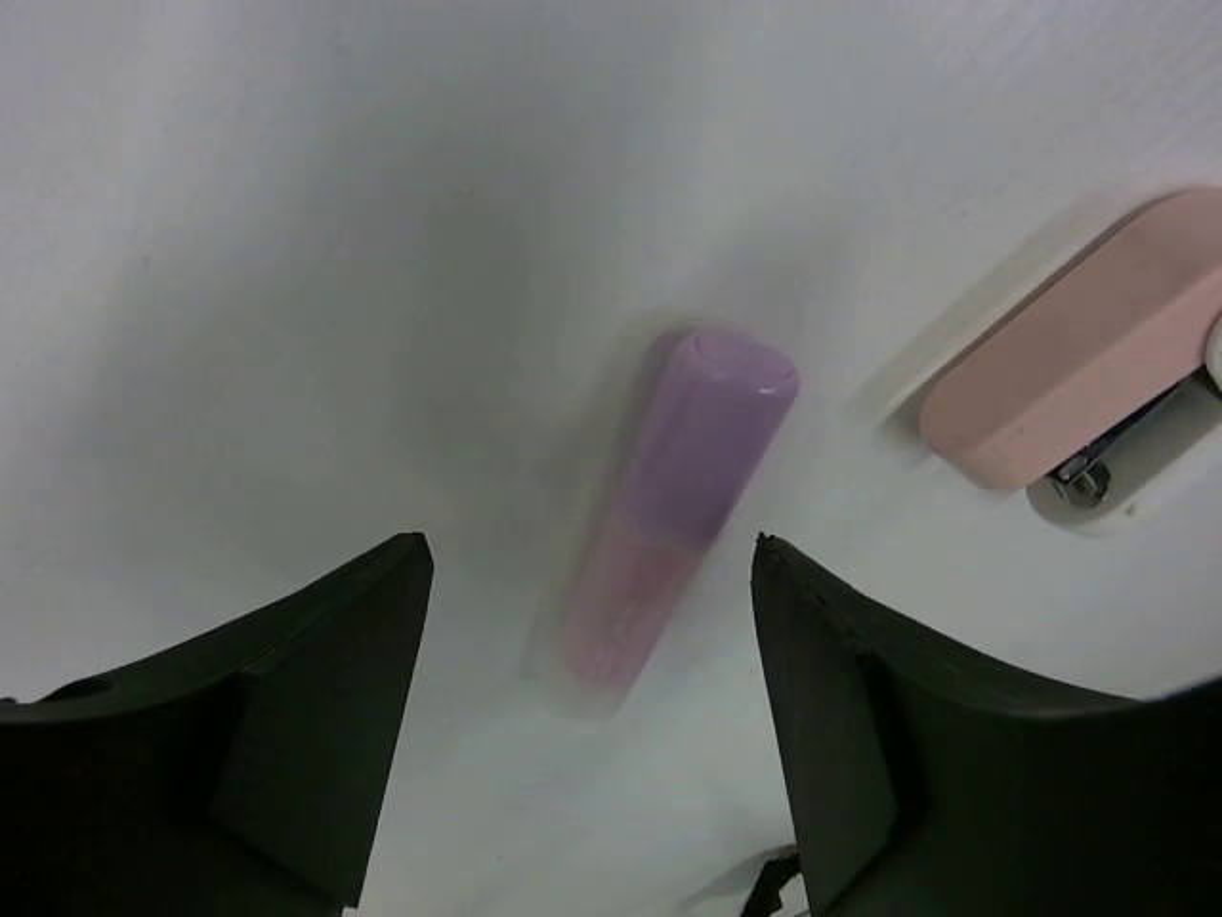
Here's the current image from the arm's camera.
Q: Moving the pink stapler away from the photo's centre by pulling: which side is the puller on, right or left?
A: right
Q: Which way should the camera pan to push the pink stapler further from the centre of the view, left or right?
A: left
